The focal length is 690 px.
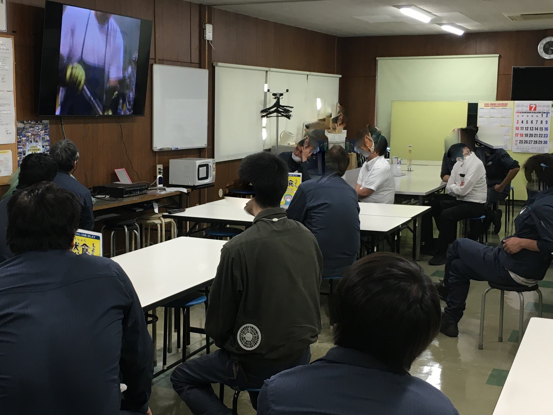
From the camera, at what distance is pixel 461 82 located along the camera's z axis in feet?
38.0

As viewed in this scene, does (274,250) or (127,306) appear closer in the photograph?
(127,306)

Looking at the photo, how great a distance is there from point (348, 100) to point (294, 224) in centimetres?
983

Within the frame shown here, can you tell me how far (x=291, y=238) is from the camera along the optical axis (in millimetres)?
2718

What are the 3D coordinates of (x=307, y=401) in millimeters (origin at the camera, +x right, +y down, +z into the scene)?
(59, 383, 1370)

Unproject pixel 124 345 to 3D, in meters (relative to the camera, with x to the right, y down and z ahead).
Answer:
(-0.47, 0.42, 2.11)

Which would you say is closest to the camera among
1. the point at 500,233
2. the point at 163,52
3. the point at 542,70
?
the point at 163,52

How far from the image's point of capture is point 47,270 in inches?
74.1

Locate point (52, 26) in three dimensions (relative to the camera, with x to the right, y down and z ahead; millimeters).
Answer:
(-1850, -1490, 5575)

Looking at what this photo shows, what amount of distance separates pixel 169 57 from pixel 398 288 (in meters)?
6.54

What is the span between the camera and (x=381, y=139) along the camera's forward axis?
6787 mm

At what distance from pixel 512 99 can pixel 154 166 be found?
6418 mm

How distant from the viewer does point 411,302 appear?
1.39 metres

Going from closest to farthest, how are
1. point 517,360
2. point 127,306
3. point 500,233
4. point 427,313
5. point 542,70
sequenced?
point 427,313 < point 127,306 < point 517,360 < point 500,233 < point 542,70

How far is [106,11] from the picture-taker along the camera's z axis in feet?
21.1

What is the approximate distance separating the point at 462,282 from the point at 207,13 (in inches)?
188

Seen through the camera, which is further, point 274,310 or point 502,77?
point 502,77

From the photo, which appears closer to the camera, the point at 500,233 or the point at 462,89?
the point at 500,233

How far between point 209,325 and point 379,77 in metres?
9.96

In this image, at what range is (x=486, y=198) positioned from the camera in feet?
24.1

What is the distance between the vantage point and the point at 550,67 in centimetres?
1100

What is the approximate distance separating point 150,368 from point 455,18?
8365 mm

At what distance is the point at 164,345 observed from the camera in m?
4.00
